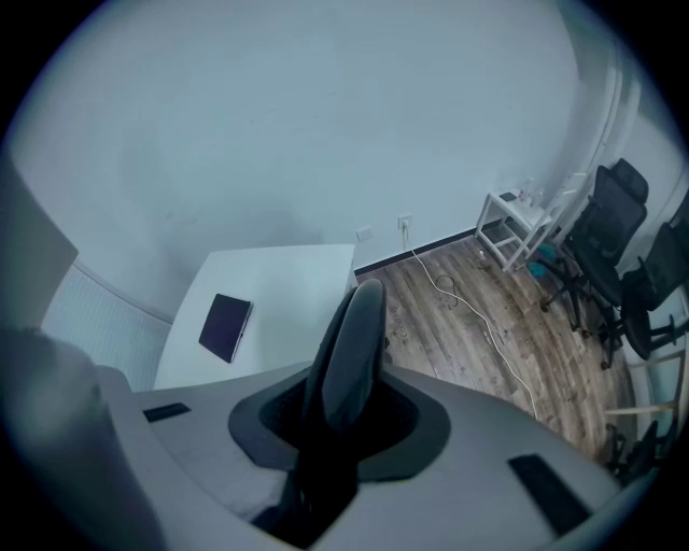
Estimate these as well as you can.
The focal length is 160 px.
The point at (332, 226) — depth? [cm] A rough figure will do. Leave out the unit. 82
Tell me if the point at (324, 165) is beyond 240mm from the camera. Yes
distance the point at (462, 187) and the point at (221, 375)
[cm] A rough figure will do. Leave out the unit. 135
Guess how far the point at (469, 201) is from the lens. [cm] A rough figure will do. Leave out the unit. 88
